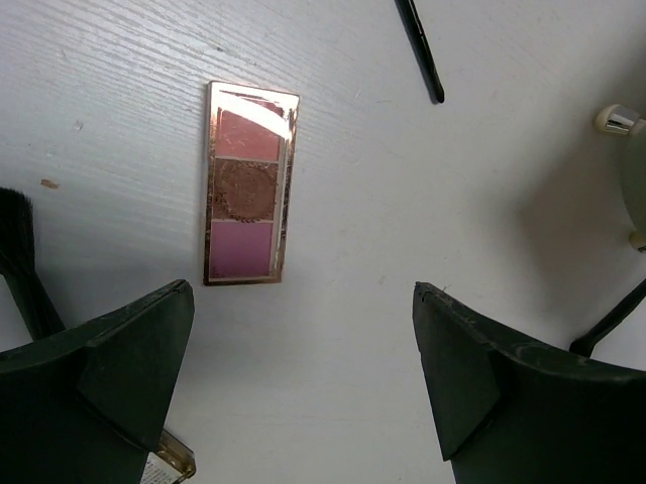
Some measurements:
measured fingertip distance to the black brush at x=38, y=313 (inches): 5.0
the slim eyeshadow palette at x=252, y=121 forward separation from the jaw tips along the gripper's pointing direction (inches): 4.0
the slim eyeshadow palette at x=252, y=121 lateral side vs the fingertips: left
